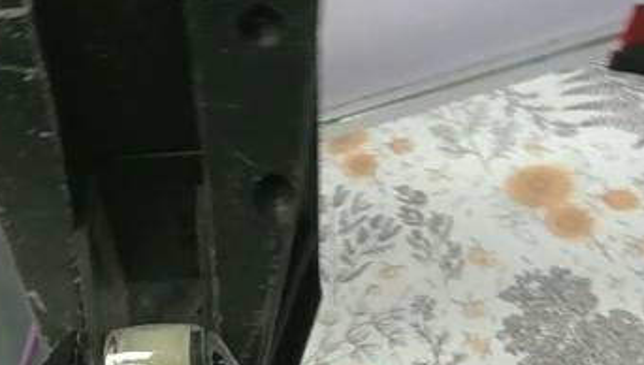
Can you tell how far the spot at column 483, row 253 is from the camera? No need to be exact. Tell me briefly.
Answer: Roughly 627 millimetres from the viewpoint.
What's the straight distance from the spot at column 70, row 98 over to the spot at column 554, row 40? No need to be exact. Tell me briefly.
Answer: 686 millimetres or so.
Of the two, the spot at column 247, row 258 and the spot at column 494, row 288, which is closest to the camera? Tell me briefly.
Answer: The spot at column 247, row 258 is nearer the lens.
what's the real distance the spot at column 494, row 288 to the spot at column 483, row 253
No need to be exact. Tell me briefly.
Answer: Close to 34 millimetres.
